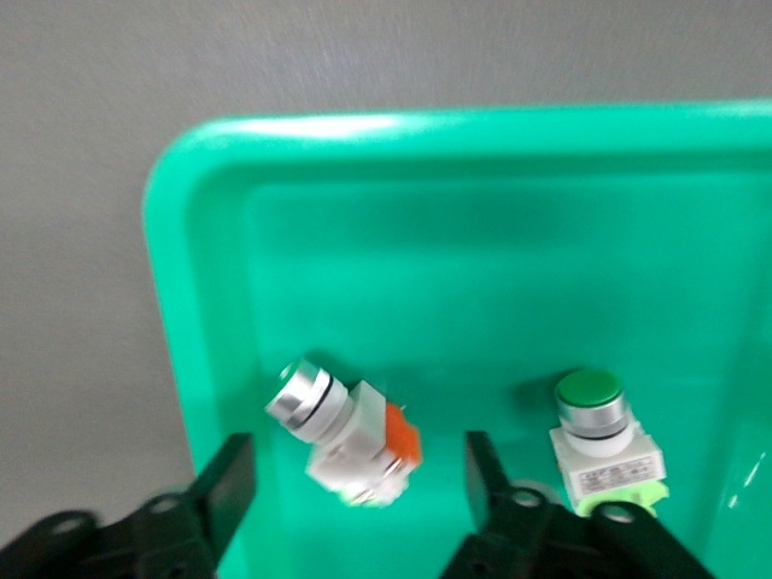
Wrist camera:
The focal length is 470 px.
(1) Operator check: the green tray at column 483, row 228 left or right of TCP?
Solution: Right.
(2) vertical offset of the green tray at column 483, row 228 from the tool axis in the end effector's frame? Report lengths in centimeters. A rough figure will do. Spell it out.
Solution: Nine centimetres up.
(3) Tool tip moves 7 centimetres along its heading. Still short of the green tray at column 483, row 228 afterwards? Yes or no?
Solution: No.
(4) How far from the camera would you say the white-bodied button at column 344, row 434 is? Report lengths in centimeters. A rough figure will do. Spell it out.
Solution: Eighteen centimetres.
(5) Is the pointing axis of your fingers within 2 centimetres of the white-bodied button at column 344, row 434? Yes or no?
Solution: Yes.
